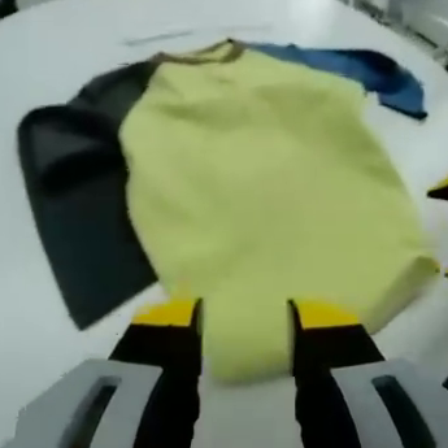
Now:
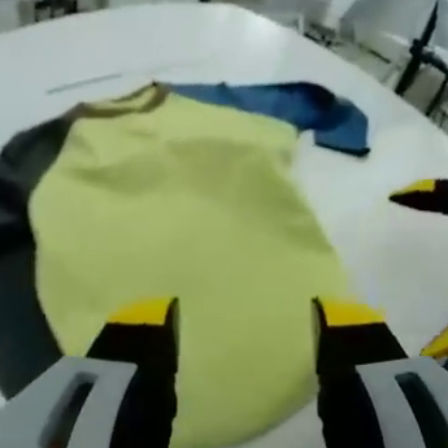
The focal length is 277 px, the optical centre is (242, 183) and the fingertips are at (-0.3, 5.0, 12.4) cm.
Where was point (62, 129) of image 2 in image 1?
[146, 71]
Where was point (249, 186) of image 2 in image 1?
[326, 130]
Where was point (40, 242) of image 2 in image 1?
[133, 165]
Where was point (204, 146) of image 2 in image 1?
[282, 94]
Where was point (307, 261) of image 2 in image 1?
[382, 197]
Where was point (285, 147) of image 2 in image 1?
[355, 102]
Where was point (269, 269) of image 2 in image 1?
[350, 199]
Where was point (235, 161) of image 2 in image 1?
[311, 109]
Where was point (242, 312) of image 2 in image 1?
[328, 235]
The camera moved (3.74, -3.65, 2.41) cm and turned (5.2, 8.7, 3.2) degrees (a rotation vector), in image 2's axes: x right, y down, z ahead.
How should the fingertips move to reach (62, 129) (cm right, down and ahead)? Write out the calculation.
Match in image 1: (146, 71)
Lens distortion: too large to triangulate
Depth: about 25.7 cm
Right of the camera: about -20.1 cm
Down from the camera: about -6.0 cm
From the fingertips = (right, down, depth) - fingertips = (-20.1, -6.0, 25.7) - (-0.3, 5.0, 12.4) = (-19.8, -11.0, 13.3) cm
Between the fingers? no
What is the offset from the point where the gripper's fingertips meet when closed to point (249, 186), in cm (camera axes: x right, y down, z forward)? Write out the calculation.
Match in image 1: (326, 130)
Lens distortion: too large to triangulate
Depth: about 25.6 cm
Right of the camera = (x - centre x) * depth / focal length = (249 - 242) * 25.6 / 277 = 0.6 cm
Down from the camera = (y - centre y) * depth / focal length = (186 - 183) * 25.6 / 277 = 0.3 cm
From the fingertips = (right, down, depth) - fingertips = (0.6, 0.3, 25.6) - (-0.3, 5.0, 12.4) = (0.9, -4.7, 13.2) cm
Between the fingers? no
